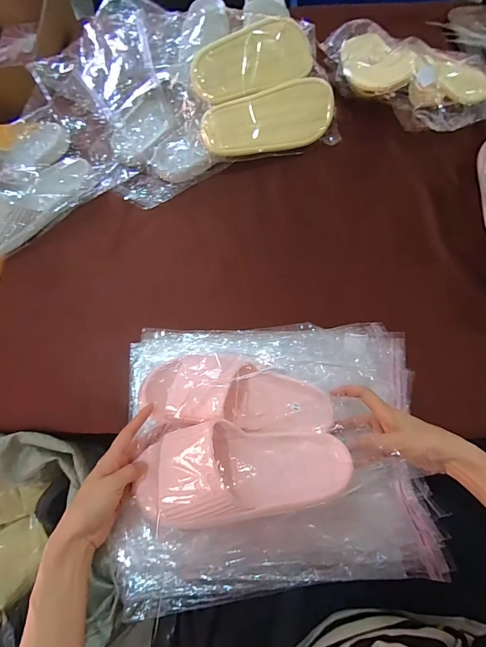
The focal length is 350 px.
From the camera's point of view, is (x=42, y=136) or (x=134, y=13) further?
(x=134, y=13)

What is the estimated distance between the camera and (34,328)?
56.3cm

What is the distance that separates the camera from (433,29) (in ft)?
2.607

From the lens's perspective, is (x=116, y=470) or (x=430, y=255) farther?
(x=430, y=255)

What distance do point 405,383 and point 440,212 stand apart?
0.330m

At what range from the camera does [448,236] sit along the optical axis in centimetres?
61.0

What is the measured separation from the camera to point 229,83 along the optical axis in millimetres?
610

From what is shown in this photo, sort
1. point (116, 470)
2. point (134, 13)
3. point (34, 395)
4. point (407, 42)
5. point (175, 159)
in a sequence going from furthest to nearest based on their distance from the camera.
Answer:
point (134, 13) → point (407, 42) → point (175, 159) → point (34, 395) → point (116, 470)

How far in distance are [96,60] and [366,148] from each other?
2.069 ft

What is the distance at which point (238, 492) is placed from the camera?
374mm

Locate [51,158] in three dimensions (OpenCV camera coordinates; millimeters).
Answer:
(-350, -302, 637)

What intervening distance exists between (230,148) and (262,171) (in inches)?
3.04

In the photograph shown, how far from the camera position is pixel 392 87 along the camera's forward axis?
2.000 feet

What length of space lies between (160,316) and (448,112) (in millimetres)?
622

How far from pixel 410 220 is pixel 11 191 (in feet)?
2.199

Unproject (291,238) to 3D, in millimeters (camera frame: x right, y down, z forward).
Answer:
(86, -150, 616)

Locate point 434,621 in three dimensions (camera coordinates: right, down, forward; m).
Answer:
(0.212, 0.330, 0.386)

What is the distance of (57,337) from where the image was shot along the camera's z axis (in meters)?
0.558

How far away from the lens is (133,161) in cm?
65.8

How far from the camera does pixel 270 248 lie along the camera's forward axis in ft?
2.035

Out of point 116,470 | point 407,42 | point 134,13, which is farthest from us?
point 134,13

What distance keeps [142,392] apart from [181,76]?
538 millimetres
